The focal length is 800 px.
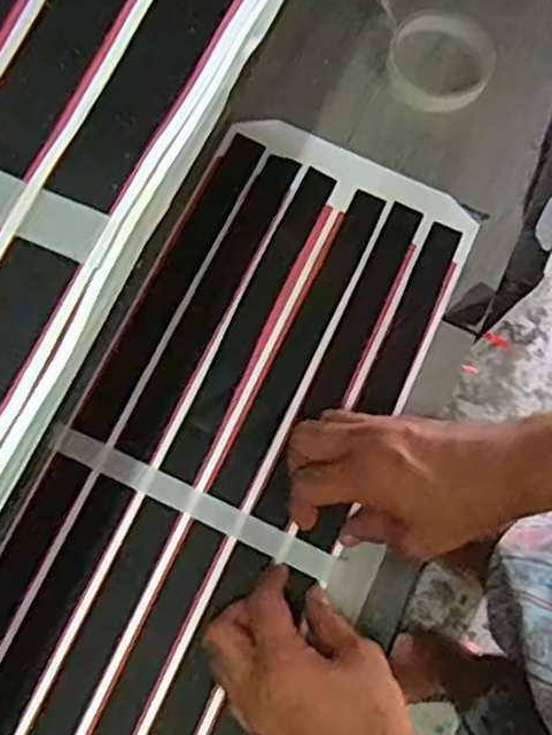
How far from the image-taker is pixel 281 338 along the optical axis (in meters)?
0.60

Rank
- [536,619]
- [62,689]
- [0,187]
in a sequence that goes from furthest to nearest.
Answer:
[536,619], [62,689], [0,187]

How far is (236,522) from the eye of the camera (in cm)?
55.0

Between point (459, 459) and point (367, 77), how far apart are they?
32.6cm

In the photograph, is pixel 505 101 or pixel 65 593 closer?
pixel 65 593

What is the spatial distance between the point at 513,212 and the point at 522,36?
0.16 m

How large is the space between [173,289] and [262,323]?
7.1cm

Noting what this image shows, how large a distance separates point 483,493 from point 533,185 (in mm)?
301

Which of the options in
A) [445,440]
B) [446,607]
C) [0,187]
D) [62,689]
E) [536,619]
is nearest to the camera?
[0,187]

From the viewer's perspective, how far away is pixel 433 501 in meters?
0.47

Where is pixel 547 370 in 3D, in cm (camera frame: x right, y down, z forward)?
(48.5, 0.5, 143.8)

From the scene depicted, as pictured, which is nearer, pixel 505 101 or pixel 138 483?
pixel 138 483

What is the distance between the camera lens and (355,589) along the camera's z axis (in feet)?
1.78

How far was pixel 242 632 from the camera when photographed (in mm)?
497

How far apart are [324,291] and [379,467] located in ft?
0.57

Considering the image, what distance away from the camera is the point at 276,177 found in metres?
0.61

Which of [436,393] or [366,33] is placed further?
[436,393]

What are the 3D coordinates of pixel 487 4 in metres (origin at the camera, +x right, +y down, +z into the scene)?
(0.178, -0.308, 0.669)

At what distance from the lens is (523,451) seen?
1.474 ft

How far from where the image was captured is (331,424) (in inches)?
20.22

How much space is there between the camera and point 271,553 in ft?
1.80

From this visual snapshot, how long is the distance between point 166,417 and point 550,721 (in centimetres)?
31.9

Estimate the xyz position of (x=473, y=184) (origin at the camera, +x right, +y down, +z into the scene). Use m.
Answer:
(0.157, -0.146, 0.634)
